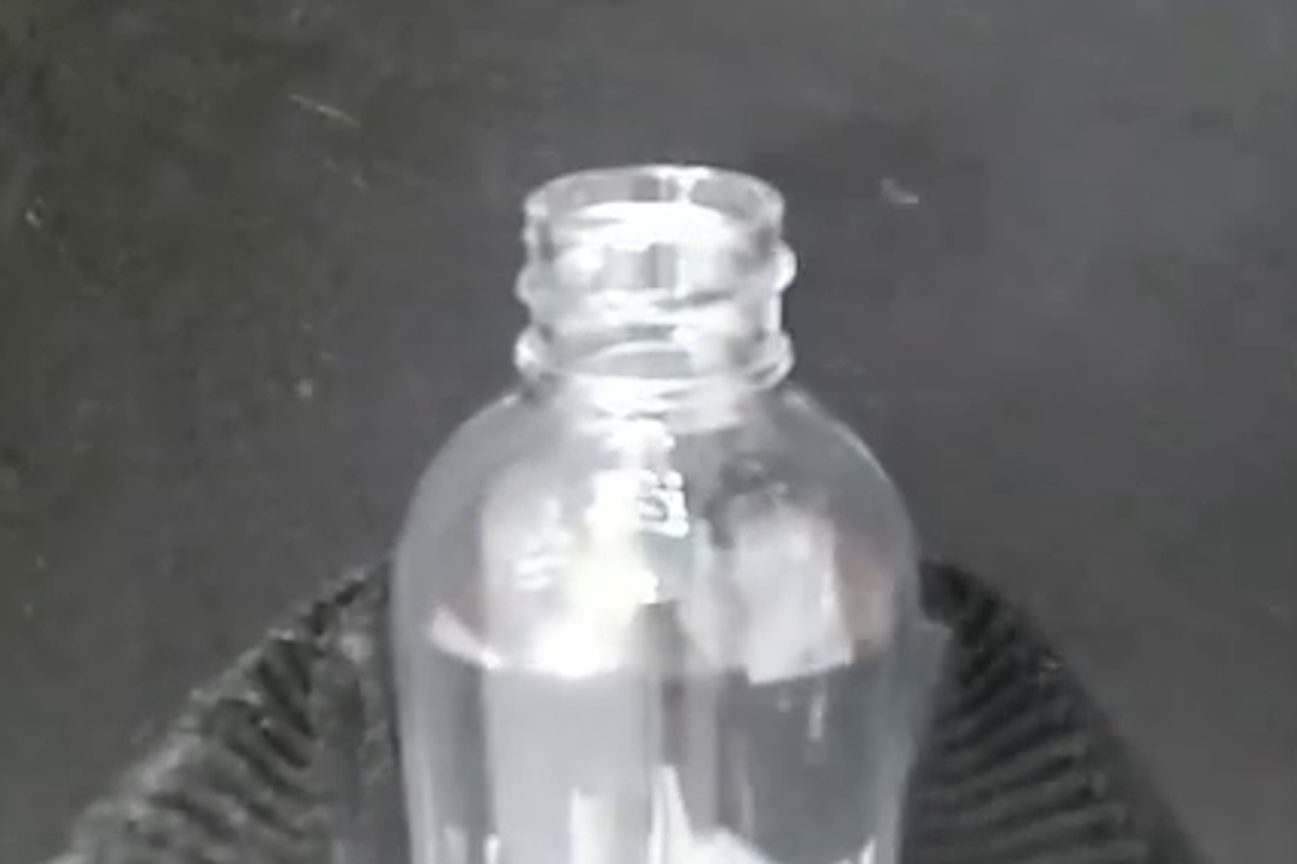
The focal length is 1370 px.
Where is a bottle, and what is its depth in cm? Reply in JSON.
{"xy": [656, 598], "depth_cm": 10.6}
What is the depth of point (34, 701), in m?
0.15
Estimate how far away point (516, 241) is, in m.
0.13
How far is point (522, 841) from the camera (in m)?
0.11
